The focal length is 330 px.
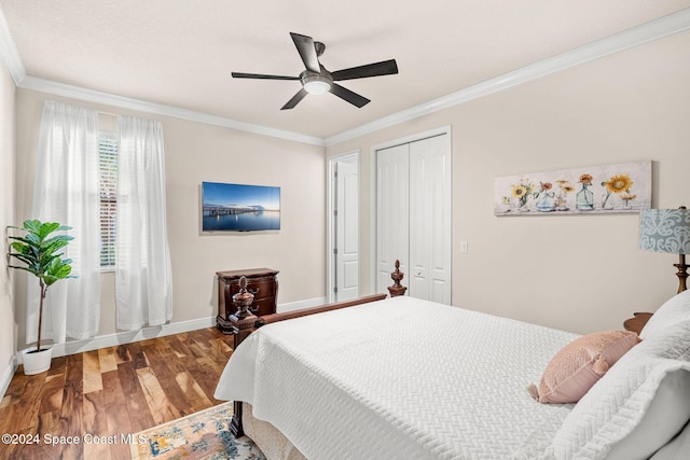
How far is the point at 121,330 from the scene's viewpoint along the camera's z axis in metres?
3.54

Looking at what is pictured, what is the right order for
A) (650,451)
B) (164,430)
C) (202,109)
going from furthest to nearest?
(202,109)
(164,430)
(650,451)

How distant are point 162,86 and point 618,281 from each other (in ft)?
13.9

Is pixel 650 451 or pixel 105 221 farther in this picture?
pixel 105 221

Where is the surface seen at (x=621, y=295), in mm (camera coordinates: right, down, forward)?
(2016, 480, 2420)

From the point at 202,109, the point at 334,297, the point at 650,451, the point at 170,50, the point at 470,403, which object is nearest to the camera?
the point at 650,451

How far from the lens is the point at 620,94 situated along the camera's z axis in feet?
7.93

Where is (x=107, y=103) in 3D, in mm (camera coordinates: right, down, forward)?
(-2465, -1308, 3441)

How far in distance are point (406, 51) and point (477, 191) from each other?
1.48 m

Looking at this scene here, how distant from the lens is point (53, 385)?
2676 mm

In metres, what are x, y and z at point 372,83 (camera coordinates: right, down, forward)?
(0.26, -1.40, 3.17)

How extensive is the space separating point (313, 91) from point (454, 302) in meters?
2.48

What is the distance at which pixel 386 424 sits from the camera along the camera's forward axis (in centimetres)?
108

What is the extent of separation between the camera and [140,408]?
2.34m

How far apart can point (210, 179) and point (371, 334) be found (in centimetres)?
317

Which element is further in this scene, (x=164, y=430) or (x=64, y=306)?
(x=64, y=306)

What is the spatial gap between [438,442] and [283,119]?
396cm

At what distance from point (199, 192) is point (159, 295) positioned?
50.9 inches

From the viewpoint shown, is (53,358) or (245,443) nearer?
(245,443)

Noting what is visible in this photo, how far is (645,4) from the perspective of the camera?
206 centimetres

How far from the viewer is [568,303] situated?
2678 mm

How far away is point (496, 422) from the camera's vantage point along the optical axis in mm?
1062

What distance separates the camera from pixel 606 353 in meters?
1.12
